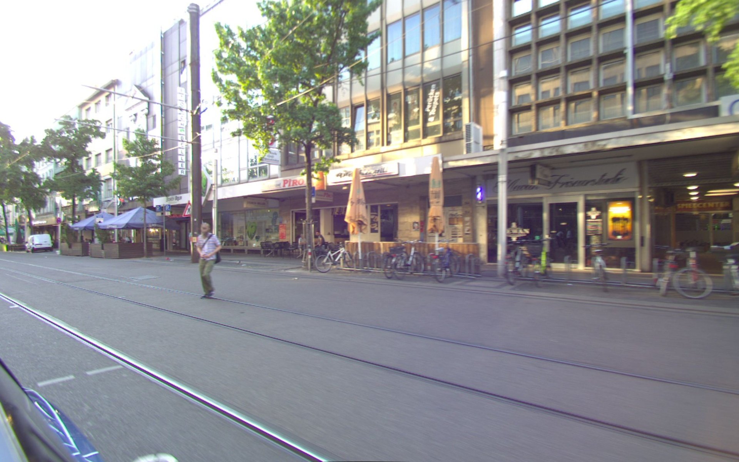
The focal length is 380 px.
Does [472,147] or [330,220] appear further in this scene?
[330,220]

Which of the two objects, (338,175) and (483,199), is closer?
(483,199)

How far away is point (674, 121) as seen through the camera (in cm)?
890

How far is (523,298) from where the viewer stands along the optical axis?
8114 millimetres

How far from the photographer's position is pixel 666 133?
9.02m

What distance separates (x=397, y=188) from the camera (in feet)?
55.9

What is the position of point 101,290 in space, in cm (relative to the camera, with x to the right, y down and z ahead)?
(-758, 171, 1108)

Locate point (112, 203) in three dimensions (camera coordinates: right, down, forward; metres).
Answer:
(-22.09, -2.29, 33.81)

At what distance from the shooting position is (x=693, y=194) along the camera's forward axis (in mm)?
22656

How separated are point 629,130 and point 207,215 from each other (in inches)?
1014

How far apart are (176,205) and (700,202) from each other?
33905 mm

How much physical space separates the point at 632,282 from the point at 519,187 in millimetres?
5300

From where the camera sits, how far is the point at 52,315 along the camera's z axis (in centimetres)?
740

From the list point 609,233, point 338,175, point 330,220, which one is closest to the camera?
point 609,233

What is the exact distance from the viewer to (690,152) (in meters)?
10.8

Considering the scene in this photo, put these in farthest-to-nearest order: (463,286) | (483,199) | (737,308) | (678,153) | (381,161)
(381,161), (483,199), (678,153), (463,286), (737,308)

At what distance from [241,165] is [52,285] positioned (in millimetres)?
13861

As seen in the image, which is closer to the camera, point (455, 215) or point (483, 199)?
point (483, 199)

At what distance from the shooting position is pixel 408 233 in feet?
54.7

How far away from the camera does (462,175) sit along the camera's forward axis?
14.5m

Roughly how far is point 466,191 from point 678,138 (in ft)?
22.7

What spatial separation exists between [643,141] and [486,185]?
5663mm

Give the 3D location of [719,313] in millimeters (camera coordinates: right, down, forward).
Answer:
(5945, 1354, 6409)
